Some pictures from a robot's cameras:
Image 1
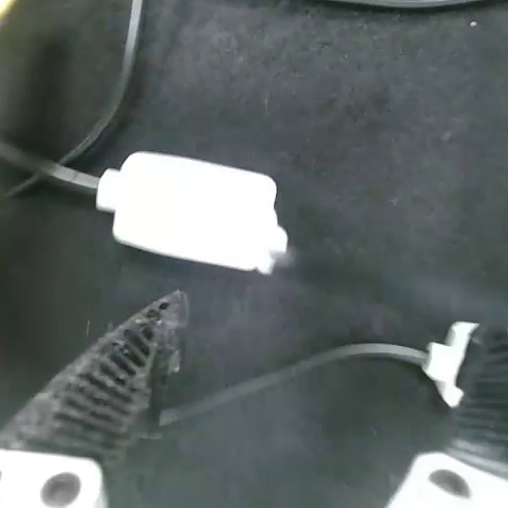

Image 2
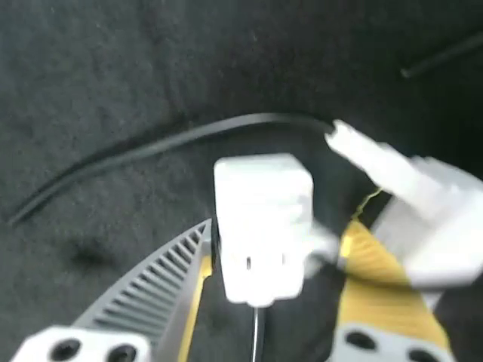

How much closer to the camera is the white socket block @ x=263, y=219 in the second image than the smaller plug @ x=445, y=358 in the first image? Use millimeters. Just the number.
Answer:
65
